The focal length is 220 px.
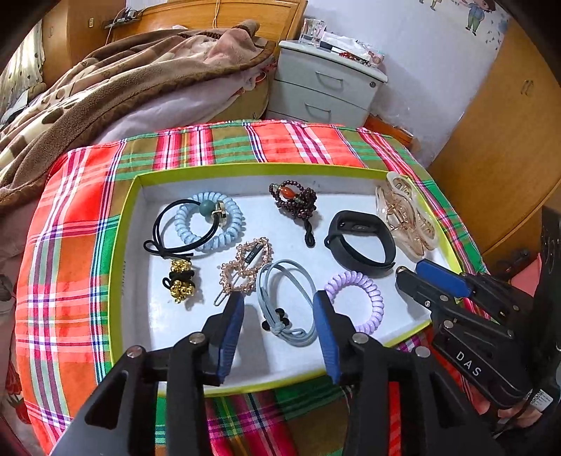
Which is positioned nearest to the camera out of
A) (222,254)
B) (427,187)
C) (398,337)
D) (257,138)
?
(398,337)

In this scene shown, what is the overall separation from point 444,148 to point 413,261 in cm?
132.3

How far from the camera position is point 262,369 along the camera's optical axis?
116 mm

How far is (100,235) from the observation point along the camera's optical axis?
0.449 feet

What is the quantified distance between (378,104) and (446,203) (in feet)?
2.829

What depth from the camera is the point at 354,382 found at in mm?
64

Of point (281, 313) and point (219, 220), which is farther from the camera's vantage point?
point (219, 220)

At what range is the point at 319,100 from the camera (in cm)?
67.6

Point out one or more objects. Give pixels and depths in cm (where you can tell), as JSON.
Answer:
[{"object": "gold-bead tie", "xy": [179, 284]}, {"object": "grey nightstand", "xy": [326, 88], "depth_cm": 63.0}, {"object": "brown blanket", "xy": [105, 88]}, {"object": "purple coil tie", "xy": [356, 298]}, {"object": "grey hair tie", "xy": [288, 298]}, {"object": "bead bracelet", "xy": [295, 200]}]

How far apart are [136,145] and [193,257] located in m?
0.166

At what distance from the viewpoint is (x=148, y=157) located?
7.45 inches

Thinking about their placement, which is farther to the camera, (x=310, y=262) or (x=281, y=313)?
(x=310, y=262)

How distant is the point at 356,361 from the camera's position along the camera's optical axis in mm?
68

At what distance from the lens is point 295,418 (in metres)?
0.101

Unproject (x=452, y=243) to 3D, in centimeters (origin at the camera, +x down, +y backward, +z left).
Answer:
(0.4, -21.6, -23.1)

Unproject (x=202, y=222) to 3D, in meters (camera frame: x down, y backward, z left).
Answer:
(-0.015, -0.161, 0.059)

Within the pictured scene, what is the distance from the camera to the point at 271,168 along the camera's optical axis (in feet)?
0.567

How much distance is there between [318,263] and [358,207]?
3.35 inches
